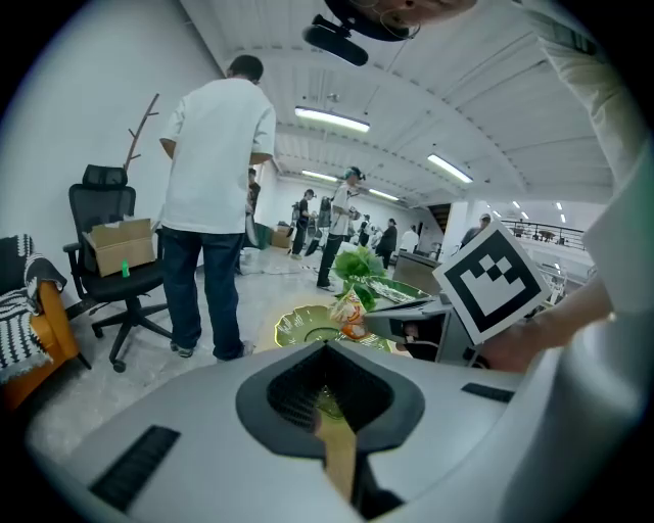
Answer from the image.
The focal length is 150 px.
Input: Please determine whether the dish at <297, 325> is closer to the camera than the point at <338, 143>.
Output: Yes.
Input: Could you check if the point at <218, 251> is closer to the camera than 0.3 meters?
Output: No.
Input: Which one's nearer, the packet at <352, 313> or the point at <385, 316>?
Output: The point at <385, 316>.
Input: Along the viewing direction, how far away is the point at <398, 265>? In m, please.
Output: 2.31 meters.
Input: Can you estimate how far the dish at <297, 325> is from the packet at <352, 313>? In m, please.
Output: 0.12 meters.
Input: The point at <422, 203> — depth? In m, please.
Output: 4.76 meters.
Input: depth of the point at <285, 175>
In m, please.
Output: 5.01 meters.
